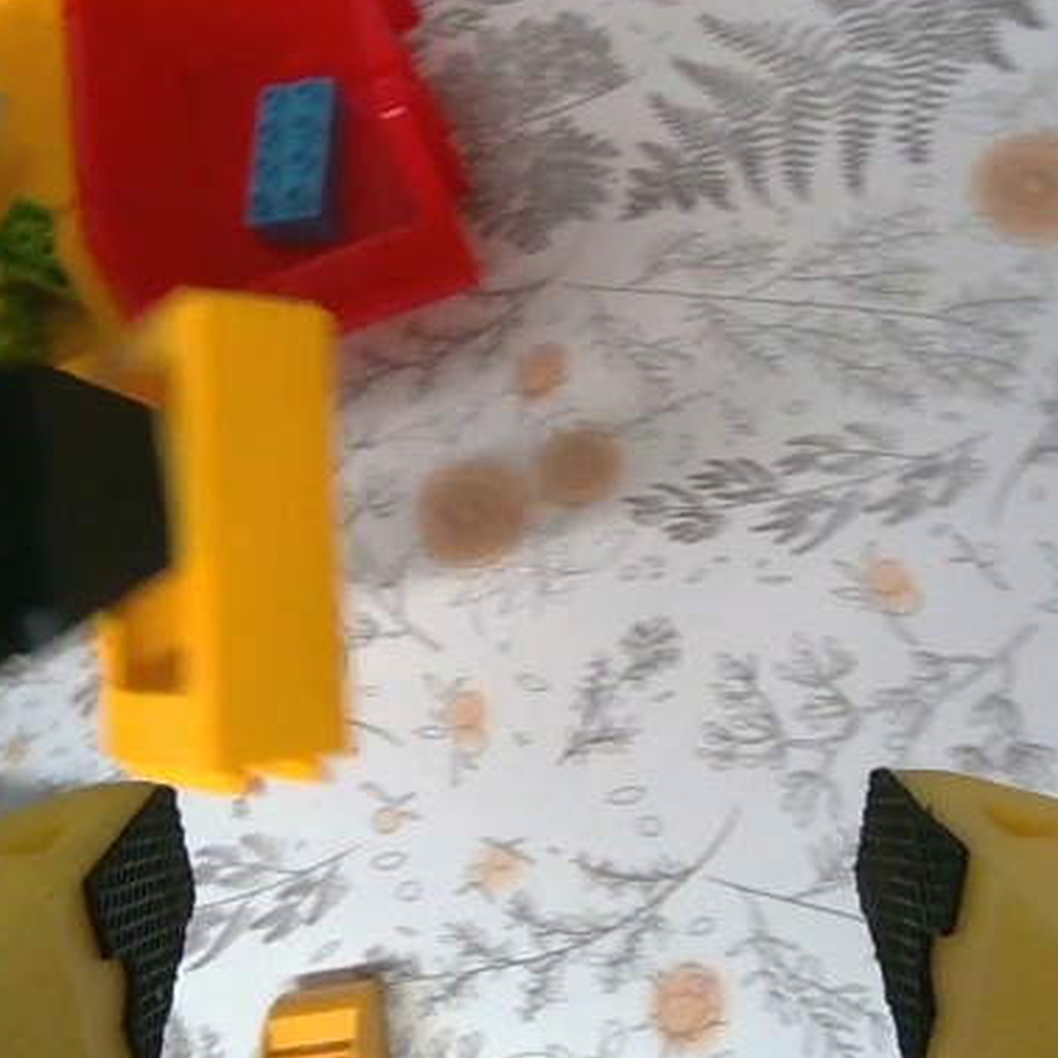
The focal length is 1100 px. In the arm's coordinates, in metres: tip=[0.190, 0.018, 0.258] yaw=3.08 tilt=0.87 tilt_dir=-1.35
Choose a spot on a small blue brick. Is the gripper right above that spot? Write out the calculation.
Small blue brick: pixel (292, 200)
Going straight down, the gripper lands at: (788, 841)
Gap right in the image ≈ -0.159 m
Gap up in the image ≈ 0.232 m
Image right, in the arm's axes = (cos(yaw), sin(yaw)) = (cos(3.08), sin(3.08)) = (-0.998, 0.062)
Image up, in the arm's axes = (-sin(yaw), cos(yaw)) = (-0.062, -0.998)
Move = gap right · image right + gap up · image up = -0.159 · (-0.998, 0.062) + 0.232 · (-0.062, -0.998) = (0.144, -0.241) m
New position = tip + move = (0.190, 0.018) + (0.144, -0.241) = (0.334, -0.223) m
Length of the move = √(0.144² + (-0.241)²) = 0.281 m
Lined up (within 0.02 m)? 0.281 ≥ 0.02, so no
